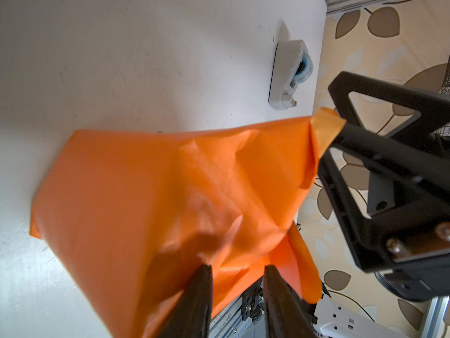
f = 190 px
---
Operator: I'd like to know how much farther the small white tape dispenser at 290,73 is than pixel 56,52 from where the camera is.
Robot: approx. 20.8cm
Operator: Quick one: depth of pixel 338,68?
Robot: approx. 61.3cm
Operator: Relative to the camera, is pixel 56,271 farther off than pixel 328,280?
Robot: no
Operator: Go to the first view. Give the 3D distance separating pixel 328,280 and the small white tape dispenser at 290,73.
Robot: approx. 71.9cm
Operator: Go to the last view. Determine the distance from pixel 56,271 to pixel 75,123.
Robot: approx. 11.2cm
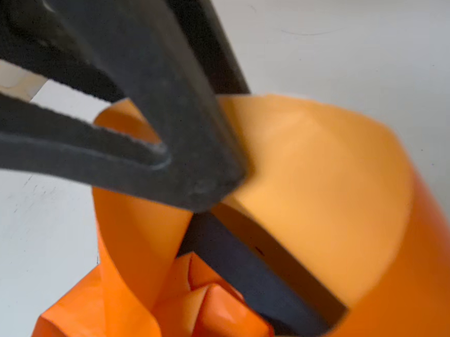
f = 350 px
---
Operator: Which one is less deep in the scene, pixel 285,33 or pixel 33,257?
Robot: pixel 33,257
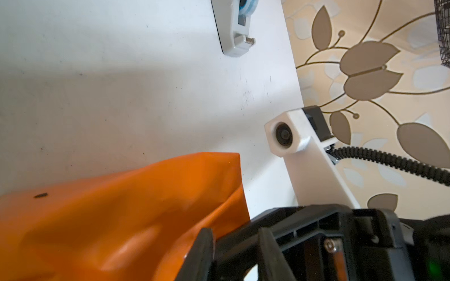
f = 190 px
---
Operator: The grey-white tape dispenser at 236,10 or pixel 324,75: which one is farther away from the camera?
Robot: pixel 324,75
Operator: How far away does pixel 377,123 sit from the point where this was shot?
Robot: approx. 53.2cm
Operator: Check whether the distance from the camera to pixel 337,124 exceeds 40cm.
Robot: yes
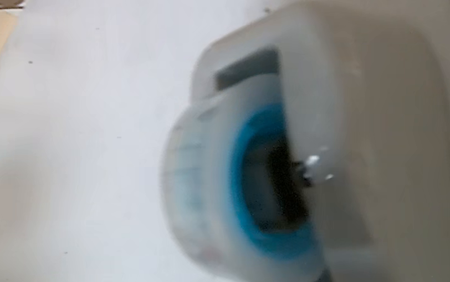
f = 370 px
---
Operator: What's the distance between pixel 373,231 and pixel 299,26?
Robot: approx. 4.7cm
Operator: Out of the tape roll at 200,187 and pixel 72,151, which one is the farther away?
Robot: pixel 72,151
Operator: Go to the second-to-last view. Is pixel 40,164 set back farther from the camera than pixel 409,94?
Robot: no
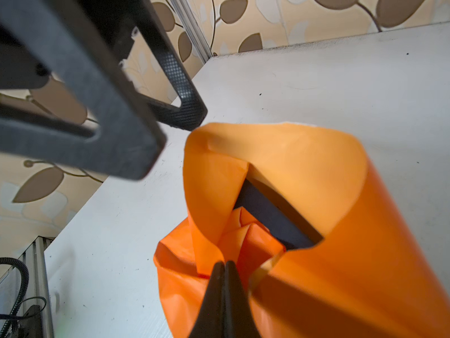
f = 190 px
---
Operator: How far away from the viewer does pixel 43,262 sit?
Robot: approx. 43.4cm
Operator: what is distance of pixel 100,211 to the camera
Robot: approx. 44.1cm
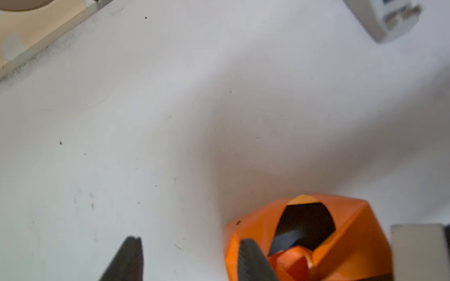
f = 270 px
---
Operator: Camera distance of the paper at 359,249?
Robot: approx. 22.3cm
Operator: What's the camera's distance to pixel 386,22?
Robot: approx. 36.9cm
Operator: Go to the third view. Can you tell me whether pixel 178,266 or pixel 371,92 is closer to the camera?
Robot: pixel 178,266
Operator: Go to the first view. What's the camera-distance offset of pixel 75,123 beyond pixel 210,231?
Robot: approx. 6.3cm
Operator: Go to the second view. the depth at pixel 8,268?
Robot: approx. 32.5cm
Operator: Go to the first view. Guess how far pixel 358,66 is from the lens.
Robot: approx. 57.5cm
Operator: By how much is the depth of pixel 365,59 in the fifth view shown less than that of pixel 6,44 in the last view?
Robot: 10.1cm
